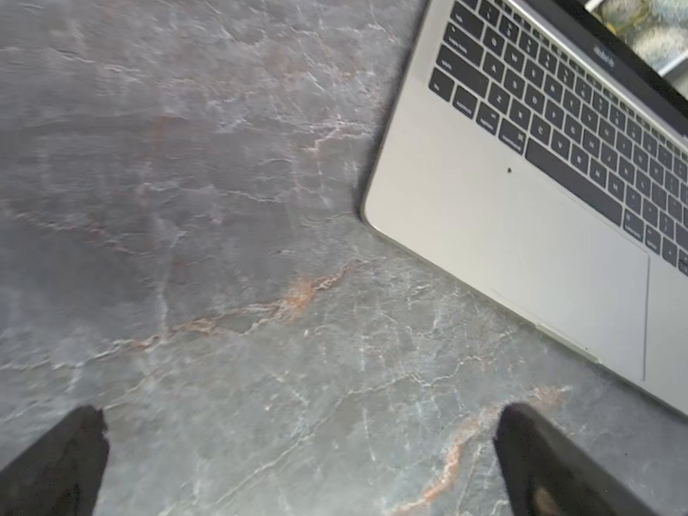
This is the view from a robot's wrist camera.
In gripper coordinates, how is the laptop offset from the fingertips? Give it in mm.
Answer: It's 256mm to the right, 73mm up and 258mm forward.
